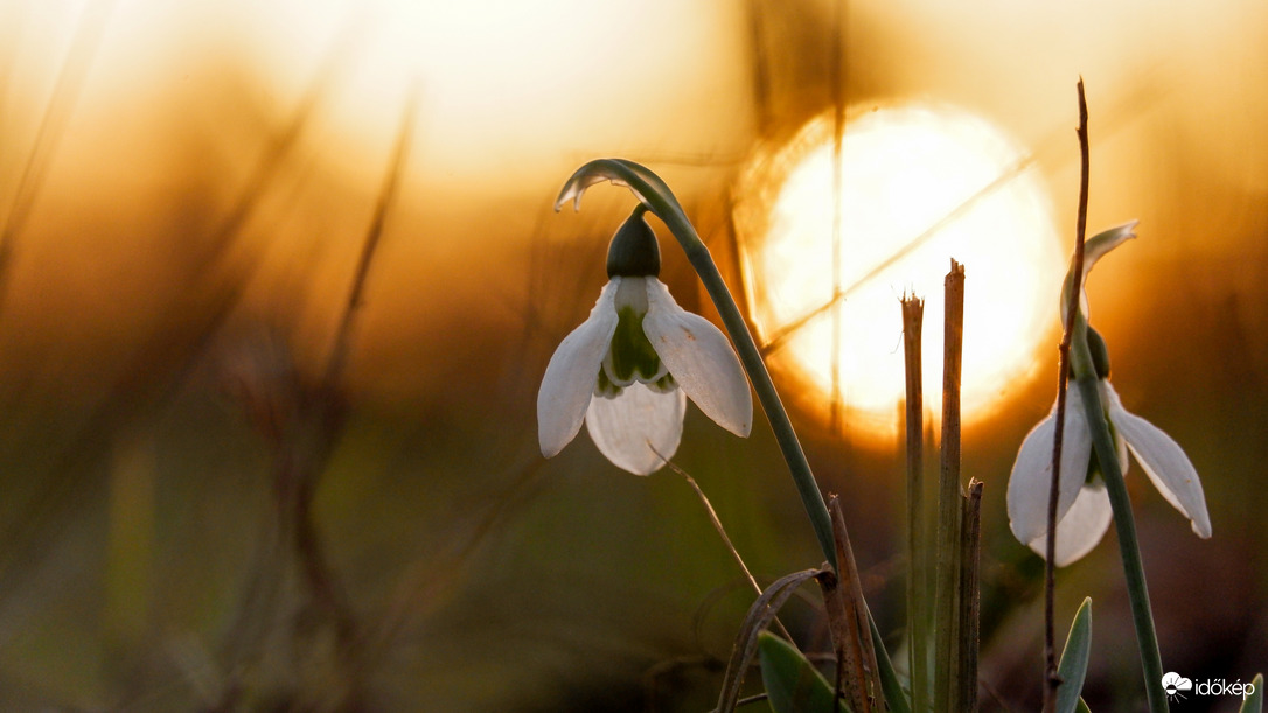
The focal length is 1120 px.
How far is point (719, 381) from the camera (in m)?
0.144
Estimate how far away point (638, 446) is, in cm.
17.3
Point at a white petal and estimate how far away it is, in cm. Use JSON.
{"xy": [575, 375], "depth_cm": 14.5}
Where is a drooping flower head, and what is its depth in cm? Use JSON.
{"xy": [1081, 459], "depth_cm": 14.7}
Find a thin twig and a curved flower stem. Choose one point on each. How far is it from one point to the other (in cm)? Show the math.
Thin twig: at (720, 532), depth ≈ 14.4 cm
Curved flower stem: at (726, 314), depth ≈ 13.3 cm
Difference across the image ≈ 2.8 cm
Depth difference = 14.4 − 13.3 = 1.1 cm
Total distance = √(difference across the image² + depth difference²) = √(2.8² + 1.1²) = 3.0 cm
